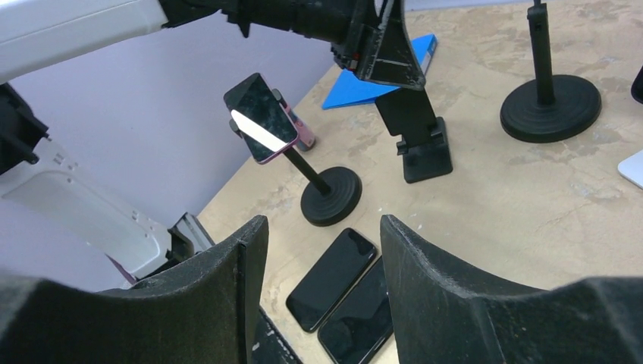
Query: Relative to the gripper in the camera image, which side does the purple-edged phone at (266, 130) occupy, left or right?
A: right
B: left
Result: B
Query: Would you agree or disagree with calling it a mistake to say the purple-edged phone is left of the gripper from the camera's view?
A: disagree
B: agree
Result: A
